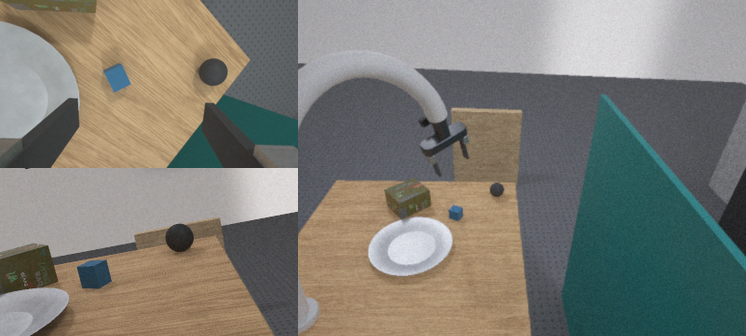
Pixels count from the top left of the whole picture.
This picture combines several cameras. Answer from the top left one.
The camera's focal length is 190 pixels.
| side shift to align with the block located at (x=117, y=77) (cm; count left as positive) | 4 |
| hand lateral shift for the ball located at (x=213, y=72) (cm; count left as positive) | -13 |
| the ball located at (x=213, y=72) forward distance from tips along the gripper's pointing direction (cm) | 20 |
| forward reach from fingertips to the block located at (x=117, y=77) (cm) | 17 |
